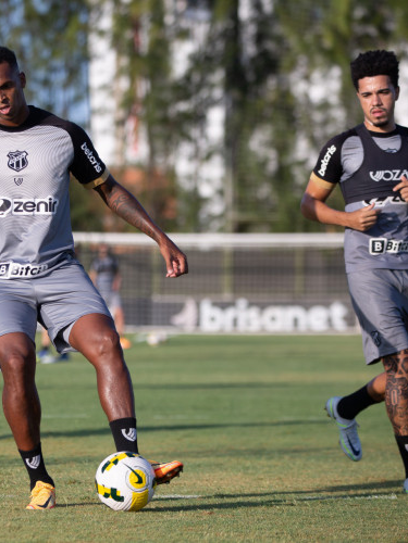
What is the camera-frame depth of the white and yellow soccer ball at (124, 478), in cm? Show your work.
Edges: (124, 451), (124, 511)
Real size across the line of sight ≈ 28.7 cm
Apparent size = 511 − 451 = 60 px
Focal length ≈ 2260 px
Depth = focal length × real size / apparent size = 2260 × 28.7 / 60 = 1081.0 cm
